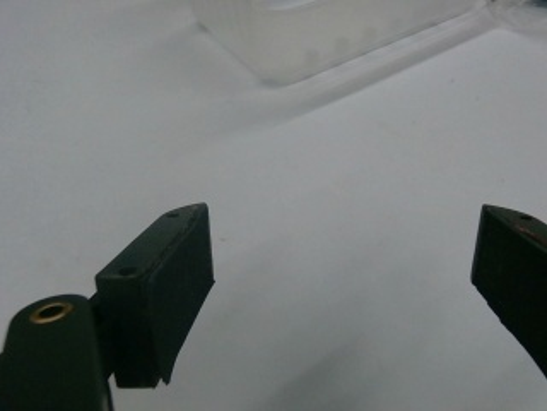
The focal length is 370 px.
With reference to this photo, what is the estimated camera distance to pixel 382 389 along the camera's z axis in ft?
0.42

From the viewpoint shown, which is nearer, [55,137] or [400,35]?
[55,137]

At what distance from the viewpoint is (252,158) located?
20.4 centimetres

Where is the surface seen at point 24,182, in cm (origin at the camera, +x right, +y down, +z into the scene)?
(-13.0, -1.2, 20.5)

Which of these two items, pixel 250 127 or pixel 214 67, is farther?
pixel 214 67

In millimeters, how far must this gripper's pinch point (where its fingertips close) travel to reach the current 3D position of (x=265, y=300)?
57

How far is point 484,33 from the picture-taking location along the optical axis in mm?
275

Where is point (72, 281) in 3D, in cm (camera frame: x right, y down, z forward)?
(-8.5, 3.2, 16.5)

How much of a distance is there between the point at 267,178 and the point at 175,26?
0.608 feet

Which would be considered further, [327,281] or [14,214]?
[14,214]

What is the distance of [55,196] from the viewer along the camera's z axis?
0.645 feet

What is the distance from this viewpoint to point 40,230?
0.18 m

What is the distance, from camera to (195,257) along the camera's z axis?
89mm

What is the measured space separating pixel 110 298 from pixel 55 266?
123 millimetres

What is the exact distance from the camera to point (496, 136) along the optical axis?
7.99 inches

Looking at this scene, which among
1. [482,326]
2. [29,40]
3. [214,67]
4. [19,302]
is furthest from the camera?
[29,40]

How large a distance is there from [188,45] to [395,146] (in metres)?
0.18

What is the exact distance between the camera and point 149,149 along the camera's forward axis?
21.4 centimetres

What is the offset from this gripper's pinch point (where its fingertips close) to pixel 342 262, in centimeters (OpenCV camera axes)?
(1.0, 1.9, 4.9)

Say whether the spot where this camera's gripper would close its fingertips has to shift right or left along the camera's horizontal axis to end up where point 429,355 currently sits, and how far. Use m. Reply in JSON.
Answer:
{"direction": "right", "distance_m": 0.038}

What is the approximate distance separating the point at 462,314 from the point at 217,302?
99mm

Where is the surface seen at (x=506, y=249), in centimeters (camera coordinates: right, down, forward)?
(5.4, 1.0, 8.1)

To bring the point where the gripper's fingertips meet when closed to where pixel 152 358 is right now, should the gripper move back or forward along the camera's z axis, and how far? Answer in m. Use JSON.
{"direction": "back", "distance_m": 0.041}

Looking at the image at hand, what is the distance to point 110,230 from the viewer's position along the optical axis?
181 mm

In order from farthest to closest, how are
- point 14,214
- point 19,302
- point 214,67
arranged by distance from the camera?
point 214,67 → point 14,214 → point 19,302

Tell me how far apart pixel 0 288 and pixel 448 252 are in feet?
0.64

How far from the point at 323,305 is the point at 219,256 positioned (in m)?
0.05
